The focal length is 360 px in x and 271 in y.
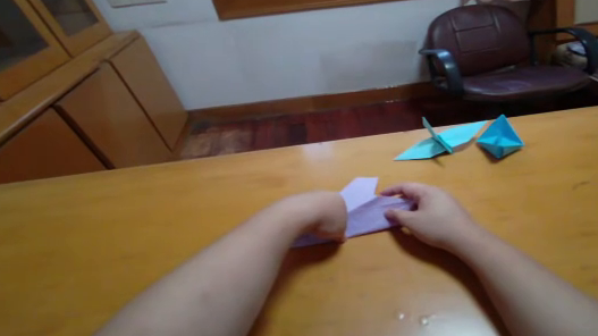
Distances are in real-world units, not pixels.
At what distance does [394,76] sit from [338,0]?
607 millimetres

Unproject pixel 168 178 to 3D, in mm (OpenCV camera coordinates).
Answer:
(-202, 18, 595)

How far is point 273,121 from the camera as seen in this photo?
1.949 m

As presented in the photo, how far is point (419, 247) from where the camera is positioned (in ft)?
1.455

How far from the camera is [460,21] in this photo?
1.458 meters

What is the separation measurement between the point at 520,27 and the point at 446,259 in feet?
5.827

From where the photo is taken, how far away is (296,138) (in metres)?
1.712

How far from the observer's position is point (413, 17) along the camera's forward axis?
1.581 m

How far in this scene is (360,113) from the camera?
1.934 metres

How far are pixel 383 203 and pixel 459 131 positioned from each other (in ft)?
0.750

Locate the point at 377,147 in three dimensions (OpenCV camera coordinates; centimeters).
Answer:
(13.4, -4.6, 59.6)

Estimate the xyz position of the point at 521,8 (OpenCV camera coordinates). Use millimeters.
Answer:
(1065, -997, 1458)

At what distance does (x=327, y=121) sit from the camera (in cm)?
186.5

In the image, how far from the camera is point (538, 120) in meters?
0.567

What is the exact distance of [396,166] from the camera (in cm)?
54.8

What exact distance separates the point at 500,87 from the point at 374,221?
116.0cm

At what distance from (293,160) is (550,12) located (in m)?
1.732
